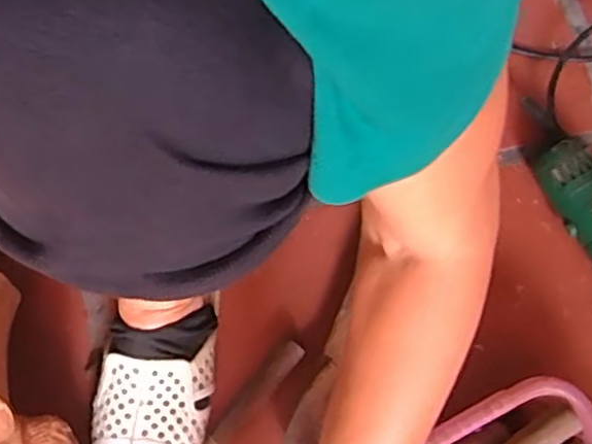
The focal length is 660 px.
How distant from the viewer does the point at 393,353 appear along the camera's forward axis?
0.321m

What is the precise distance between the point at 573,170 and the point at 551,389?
0.677ft

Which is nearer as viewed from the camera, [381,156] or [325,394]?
[381,156]

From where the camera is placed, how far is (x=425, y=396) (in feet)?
1.078

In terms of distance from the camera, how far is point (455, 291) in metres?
0.314

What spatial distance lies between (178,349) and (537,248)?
1.066 feet

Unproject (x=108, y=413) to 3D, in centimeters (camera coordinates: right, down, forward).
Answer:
(-14.4, 14.8, 49.9)

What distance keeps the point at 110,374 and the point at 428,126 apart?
1.213 feet

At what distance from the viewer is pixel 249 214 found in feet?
0.632

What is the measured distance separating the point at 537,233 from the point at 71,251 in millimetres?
506

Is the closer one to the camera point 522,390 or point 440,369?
point 440,369

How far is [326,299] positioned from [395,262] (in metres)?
0.232

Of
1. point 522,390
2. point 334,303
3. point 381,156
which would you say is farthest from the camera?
point 334,303

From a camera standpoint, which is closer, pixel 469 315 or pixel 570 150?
pixel 469 315

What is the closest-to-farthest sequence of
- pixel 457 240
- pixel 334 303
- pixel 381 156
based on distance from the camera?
pixel 381 156, pixel 457 240, pixel 334 303

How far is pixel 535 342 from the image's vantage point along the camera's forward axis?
55.7 cm

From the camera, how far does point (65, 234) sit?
6.69 inches

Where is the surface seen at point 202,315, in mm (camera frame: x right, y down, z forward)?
(-76, 76, 526)

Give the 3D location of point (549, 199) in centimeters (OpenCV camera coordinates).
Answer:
(22.5, -2.0, 59.4)

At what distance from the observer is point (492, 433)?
0.489 m

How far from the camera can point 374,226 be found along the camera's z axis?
1.113 ft

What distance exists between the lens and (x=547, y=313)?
56.1 cm
